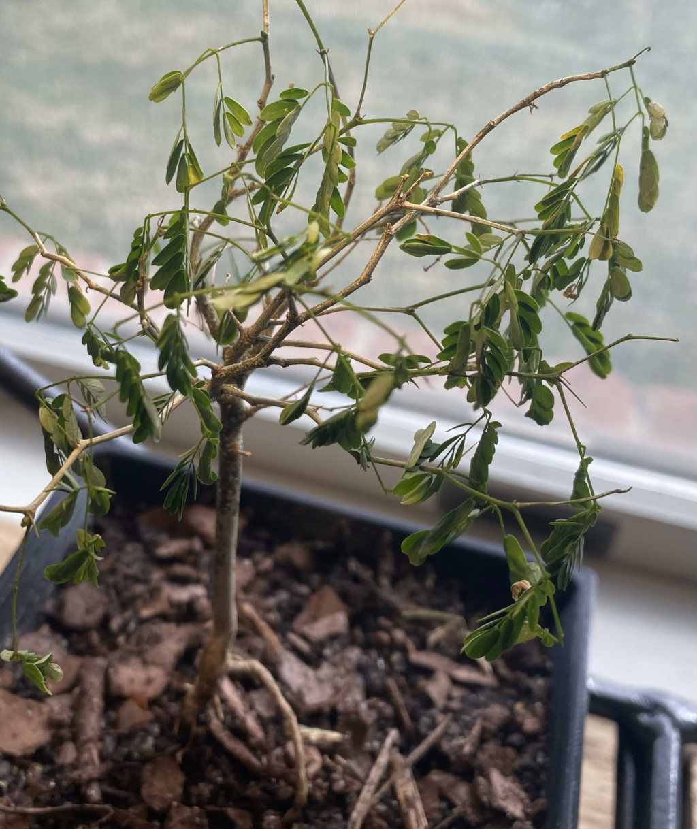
Input: am i right that the tree trunk seen at (221, 563) is further from camera than the small green leaflet seen at (439, 533)
Answer yes or no.
Output: yes
Input: What's the camera's distance to the spot at (683, 44)? No need to be exact.
Output: 0.41 m
Input: What is the distance between the camera and the exposed root seen at (288, 721)? No need to be exact.
Output: 0.37 m
Input: Which is nearest the camera out of the soil debris seen at (162, 783) and the thin branch seen at (504, 116)?
Output: the thin branch
Input: Range to the spot at (109, 591)? No need to be exact.
Output: 0.42 m
Input: Find the real distance, not the image one, between the tree trunk seen at (221, 563) and the exposed root seen at (288, 721). No need to be exact.
Output: 0.06 m
Input: Give me the depth of the spot at (671, 156). No need to be exact.
Output: 0.43 m
Input: I'd like to know the distance between the soil debris seen at (162, 783) and the thin branch seen at (504, 116). No need to be exact.
Output: 0.23 m
